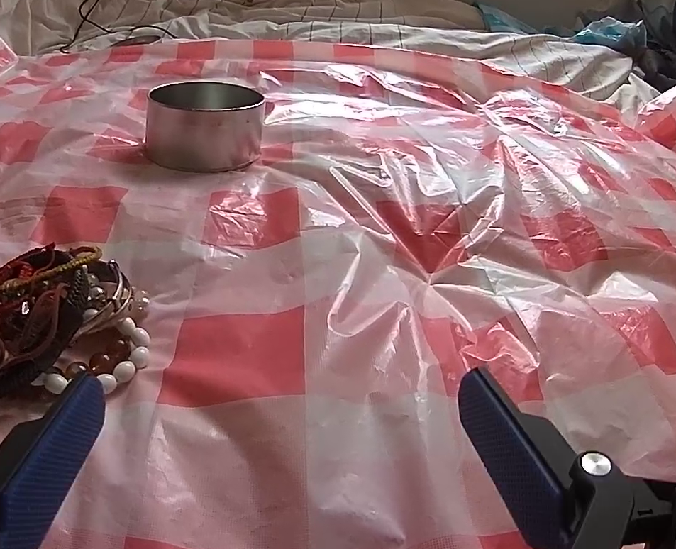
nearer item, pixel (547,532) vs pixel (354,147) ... Pixel (547,532).
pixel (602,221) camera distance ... 29.6 cm.
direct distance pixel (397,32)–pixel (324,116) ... 42.2 cm.
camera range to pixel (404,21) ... 83.2 cm.
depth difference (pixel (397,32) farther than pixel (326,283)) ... 50.0 cm.
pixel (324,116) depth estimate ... 41.8 cm.
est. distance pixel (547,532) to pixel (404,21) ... 97.6 cm.
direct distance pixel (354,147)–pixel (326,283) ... 16.6 cm.
